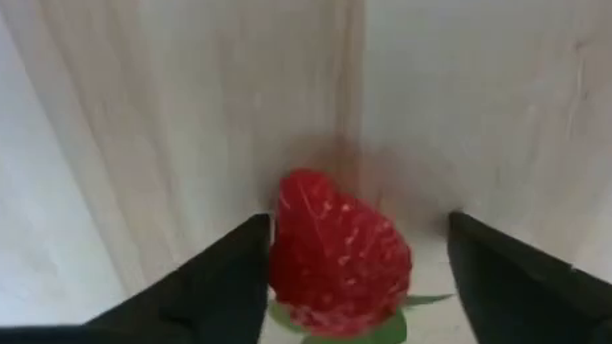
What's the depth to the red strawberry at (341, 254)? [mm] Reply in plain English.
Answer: The camera is separated from the red strawberry at (341, 254) by 89 mm.
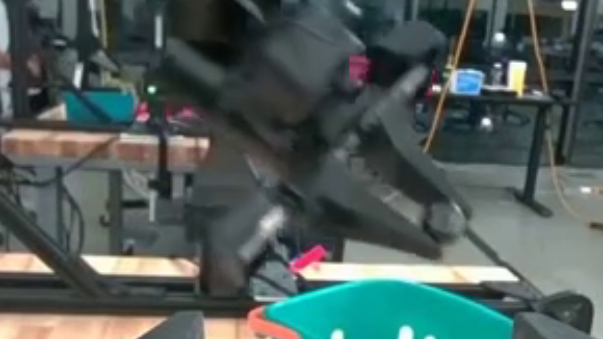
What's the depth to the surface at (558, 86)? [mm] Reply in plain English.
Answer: The camera is separated from the surface at (558, 86) by 4912 mm.
